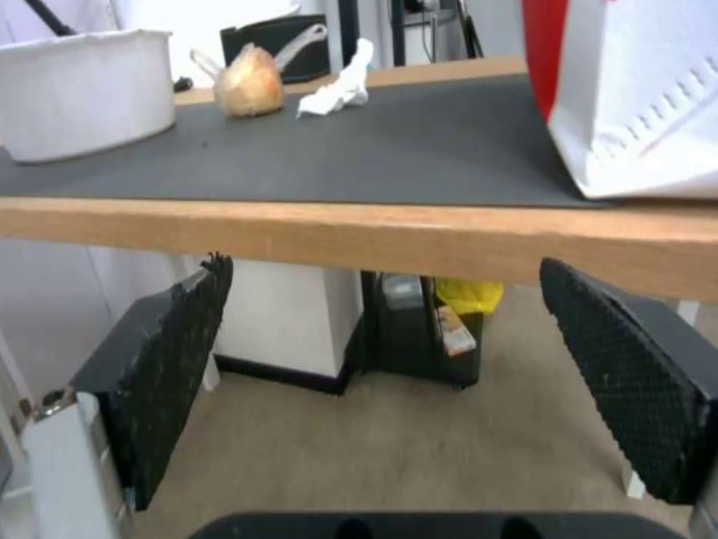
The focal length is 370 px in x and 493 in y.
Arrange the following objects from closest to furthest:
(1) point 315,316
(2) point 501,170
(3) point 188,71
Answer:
1. (2) point 501,170
2. (3) point 188,71
3. (1) point 315,316

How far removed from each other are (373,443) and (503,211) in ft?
3.280

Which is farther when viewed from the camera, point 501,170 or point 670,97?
point 501,170

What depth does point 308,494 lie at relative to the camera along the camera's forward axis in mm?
1033

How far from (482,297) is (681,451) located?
4.667ft

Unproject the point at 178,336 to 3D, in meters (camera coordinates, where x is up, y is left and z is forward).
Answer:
(-0.013, 0.045, 0.093)

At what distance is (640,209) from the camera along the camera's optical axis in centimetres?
17.7

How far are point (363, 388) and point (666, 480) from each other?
1.211 metres

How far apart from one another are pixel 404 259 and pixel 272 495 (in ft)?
3.284

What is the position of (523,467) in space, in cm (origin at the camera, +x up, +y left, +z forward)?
(-40.4, -44.6, 101.1)

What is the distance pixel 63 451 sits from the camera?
63 mm

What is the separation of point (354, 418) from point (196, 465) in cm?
49.3

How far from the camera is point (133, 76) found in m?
0.441

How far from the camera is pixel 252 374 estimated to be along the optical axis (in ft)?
4.461

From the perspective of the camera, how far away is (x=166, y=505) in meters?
1.064

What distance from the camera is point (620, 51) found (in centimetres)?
16.4

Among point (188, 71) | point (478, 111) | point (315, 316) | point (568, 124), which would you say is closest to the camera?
point (568, 124)

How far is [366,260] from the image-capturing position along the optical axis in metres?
0.215

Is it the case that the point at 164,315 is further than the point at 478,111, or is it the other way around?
the point at 478,111

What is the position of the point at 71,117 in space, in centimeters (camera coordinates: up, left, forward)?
(12.7, 31.9, 41.1)

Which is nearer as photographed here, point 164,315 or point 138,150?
point 164,315

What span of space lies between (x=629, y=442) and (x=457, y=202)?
13.9 centimetres

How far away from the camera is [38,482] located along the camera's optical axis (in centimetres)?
6.0
